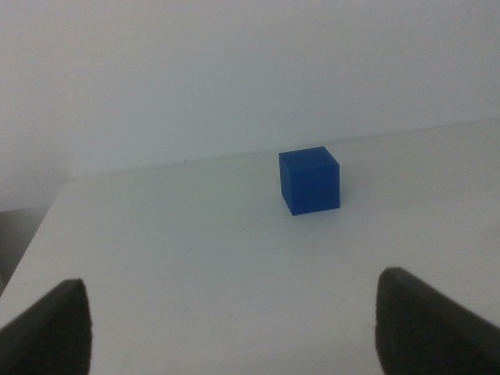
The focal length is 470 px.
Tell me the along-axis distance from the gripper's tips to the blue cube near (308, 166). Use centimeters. about 34.6 cm
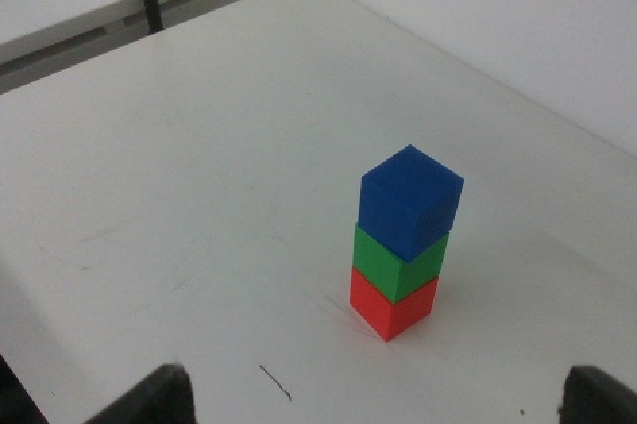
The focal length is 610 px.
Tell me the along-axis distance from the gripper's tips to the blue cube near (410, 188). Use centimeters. about 29.9 cm
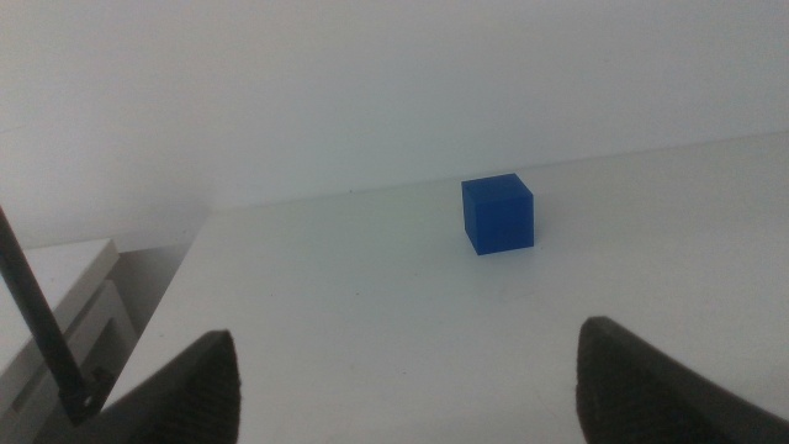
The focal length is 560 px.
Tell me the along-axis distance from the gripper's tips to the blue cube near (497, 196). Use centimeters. about 34.6 cm
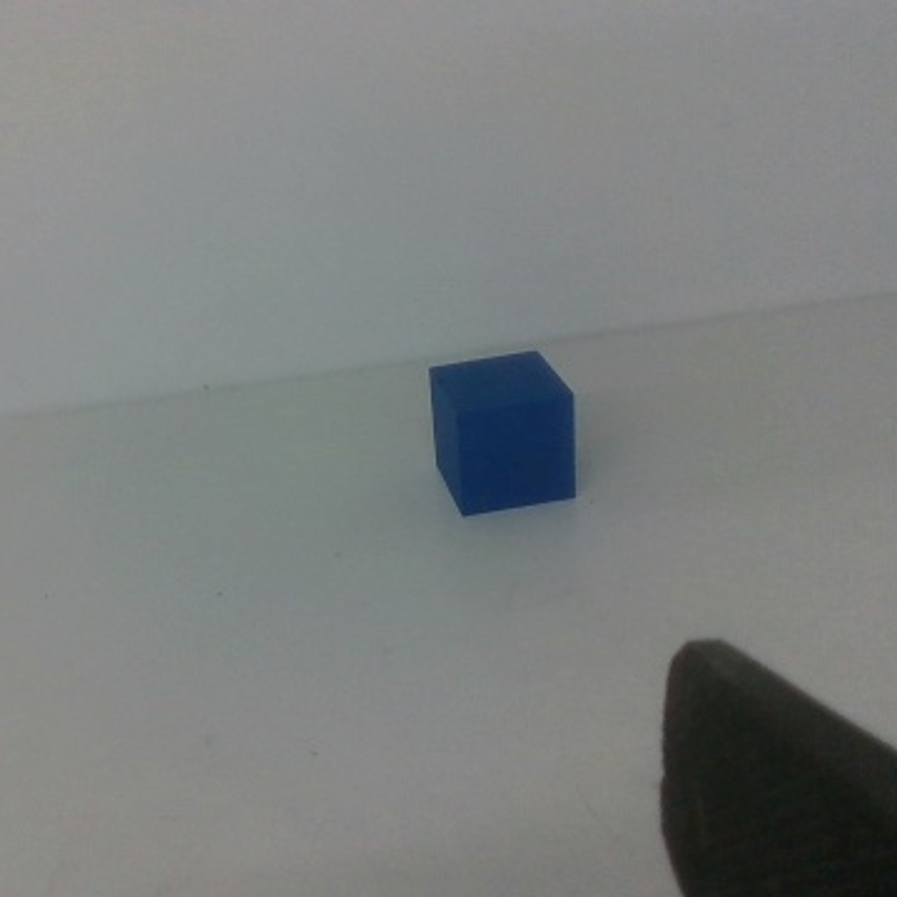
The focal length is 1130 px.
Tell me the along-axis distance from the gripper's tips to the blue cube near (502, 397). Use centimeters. about 34.7 cm
